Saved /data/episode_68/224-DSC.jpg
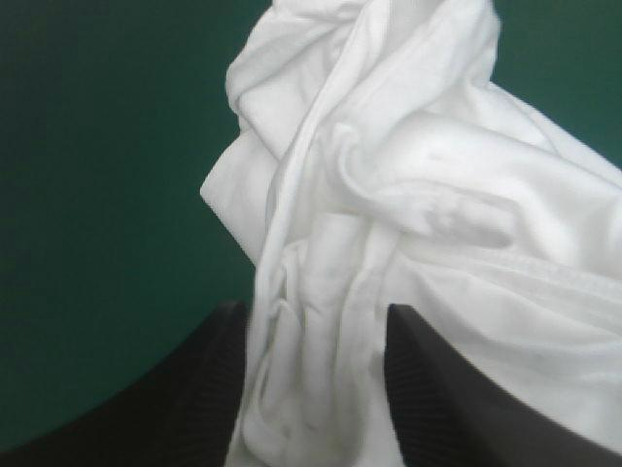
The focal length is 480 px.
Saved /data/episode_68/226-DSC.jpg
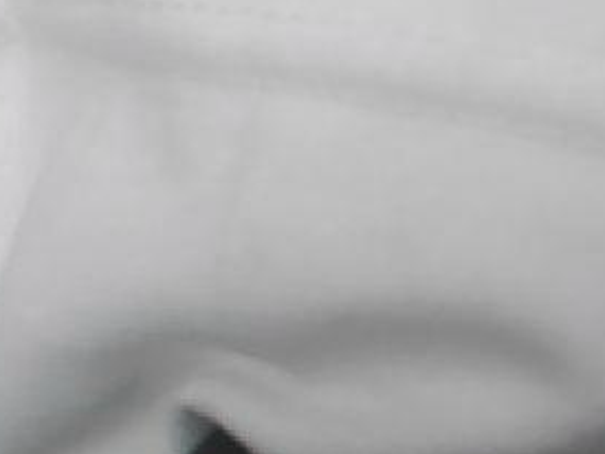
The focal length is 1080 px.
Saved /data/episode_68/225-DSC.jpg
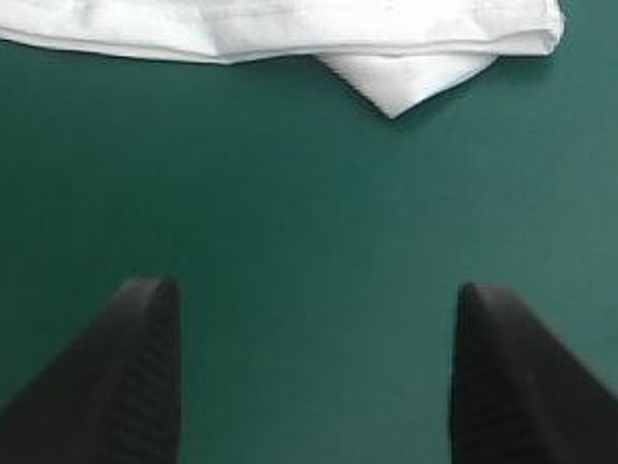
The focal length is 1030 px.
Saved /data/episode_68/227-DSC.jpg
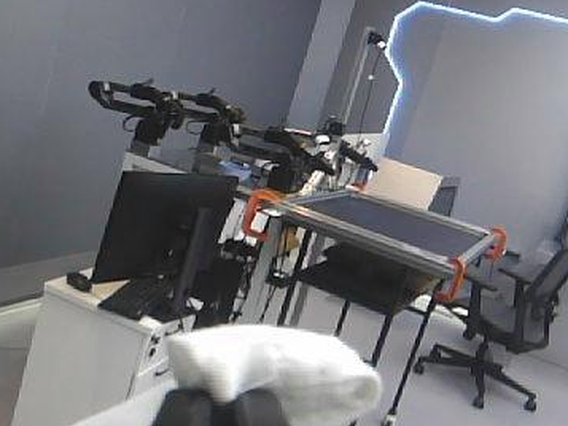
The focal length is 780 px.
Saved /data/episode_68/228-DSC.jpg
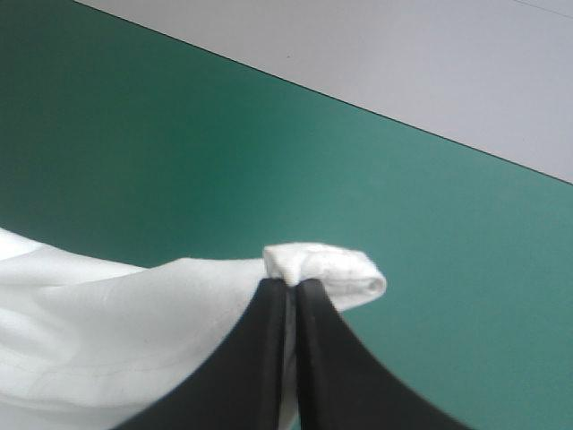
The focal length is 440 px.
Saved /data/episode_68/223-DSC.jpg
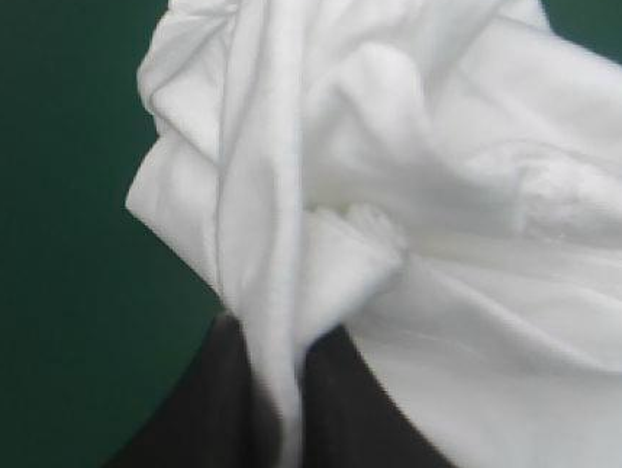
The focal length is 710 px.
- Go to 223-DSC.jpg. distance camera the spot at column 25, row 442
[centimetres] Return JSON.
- {"answer_cm": 36.8}
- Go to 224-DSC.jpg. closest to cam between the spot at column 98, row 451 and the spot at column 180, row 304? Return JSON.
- {"answer": "spot at column 98, row 451"}
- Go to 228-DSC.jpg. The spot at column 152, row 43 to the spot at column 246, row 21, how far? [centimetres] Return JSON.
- {"answer_cm": 12.2}
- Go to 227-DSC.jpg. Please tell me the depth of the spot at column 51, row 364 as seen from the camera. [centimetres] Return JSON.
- {"answer_cm": 193.1}
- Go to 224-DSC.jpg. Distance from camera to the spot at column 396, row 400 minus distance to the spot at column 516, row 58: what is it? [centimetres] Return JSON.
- {"answer_cm": -8.6}
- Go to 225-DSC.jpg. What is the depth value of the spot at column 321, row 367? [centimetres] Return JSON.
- {"answer_cm": 35.1}
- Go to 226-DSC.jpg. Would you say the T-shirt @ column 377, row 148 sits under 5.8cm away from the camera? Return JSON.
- {"answer": false}
